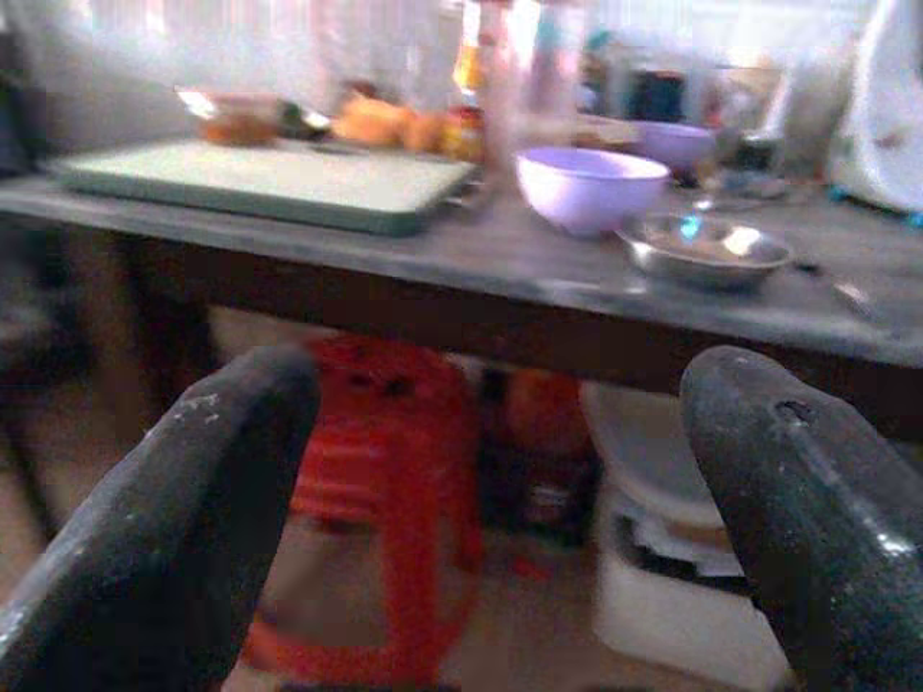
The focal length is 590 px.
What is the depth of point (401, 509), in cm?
69.3
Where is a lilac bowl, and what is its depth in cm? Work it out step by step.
Pixel: (584, 191)
Endpoints: (519, 186), (655, 200)
Size in pixels = sqrt((655 - 519)^2 + (200 - 186)^2) = 137 px
Physical size: about 12.3 cm
Depth = focal length * physical size / size in pixels = 590 * 12.3 / 137 = 53.0 cm
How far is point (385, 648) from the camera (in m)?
0.791
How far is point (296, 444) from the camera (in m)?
0.089
